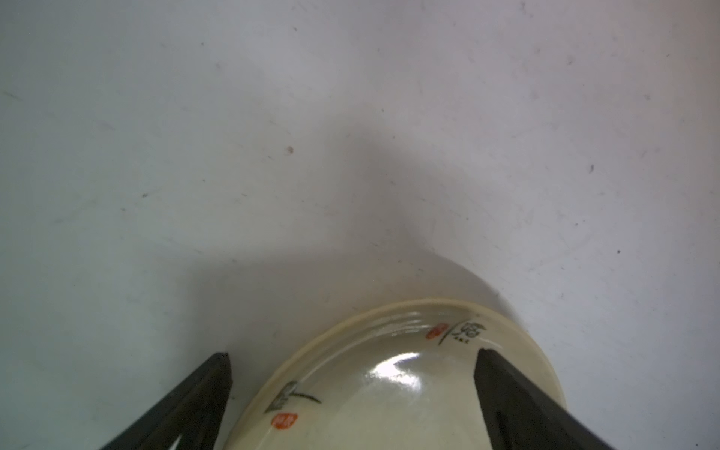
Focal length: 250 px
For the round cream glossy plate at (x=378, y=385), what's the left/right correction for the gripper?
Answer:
right 11 millimetres
